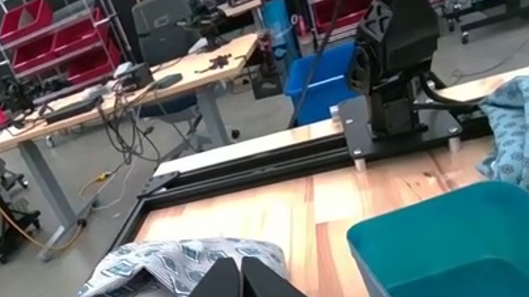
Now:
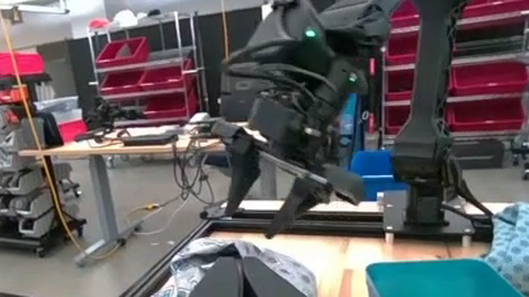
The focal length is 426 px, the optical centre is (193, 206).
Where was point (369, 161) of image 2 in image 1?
[308, 67]
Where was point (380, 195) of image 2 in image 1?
[334, 110]
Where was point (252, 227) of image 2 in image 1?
[193, 194]
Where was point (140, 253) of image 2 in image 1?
[105, 229]
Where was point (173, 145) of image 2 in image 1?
[99, 109]
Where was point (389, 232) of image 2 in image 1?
[358, 157]
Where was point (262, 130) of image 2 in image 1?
moved
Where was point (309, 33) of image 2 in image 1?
moved
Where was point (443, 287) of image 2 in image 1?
[456, 229]
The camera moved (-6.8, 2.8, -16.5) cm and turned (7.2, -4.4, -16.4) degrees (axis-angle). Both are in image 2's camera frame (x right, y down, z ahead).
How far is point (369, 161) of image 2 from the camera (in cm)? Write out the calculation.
Same point in image 1: (308, 67)
Lens distortion: small
Without the rotation = (308, 67) rotated by (-7.2, 4.4, 16.4) degrees = (367, 163)
Parallax in x = 367 - 369 = -2 px, too small to triangulate
Estimated depth ≈ 212.8 cm
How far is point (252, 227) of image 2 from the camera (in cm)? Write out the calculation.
Same point in image 1: (193, 194)
Lens distortion: small
Without the rotation = (193, 194) rotated by (-7.2, 4.4, 16.4) degrees = (221, 252)
Parallax in x = 221 - 252 = -31 px
Pixels from centre = 221 - 193 = 28 px
Depth = (focal length * move right - pixels from centre * move ahead) / parallax = (426 * (-6.8) - 28 * (-16.5)) / (-31) = (-2896.8 - (-462)) / (-31) = -2434.8 / (-31) = 78.5 cm
